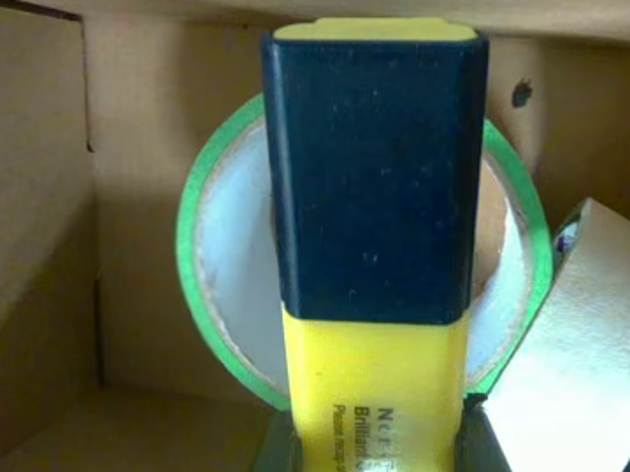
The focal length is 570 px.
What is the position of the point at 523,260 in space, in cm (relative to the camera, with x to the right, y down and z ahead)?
(4.6, 0.5, 12.1)

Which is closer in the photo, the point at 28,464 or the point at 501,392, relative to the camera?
the point at 501,392

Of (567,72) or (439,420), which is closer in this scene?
(439,420)

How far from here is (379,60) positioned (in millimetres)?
59

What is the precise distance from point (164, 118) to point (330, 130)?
14.4cm

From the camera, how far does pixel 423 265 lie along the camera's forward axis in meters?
0.07

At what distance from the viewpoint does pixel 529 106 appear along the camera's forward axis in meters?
0.16

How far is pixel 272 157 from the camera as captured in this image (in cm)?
6.6

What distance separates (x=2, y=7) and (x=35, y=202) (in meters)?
0.06

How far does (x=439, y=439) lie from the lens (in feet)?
0.25

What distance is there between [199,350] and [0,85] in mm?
104

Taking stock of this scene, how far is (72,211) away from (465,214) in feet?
0.55

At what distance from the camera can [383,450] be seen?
0.254 feet

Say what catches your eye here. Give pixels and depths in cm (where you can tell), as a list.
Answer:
- yellow highlighter (376, 374): 7.4 cm
- pale tape roll (601, 353)
- green tape roll (204, 295): 14.7 cm

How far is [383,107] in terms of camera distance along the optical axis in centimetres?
6.1

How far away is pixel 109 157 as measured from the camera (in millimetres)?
203

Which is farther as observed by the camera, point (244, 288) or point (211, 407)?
point (211, 407)

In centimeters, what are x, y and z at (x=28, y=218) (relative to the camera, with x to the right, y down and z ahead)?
(-8.7, -0.5, 18.6)
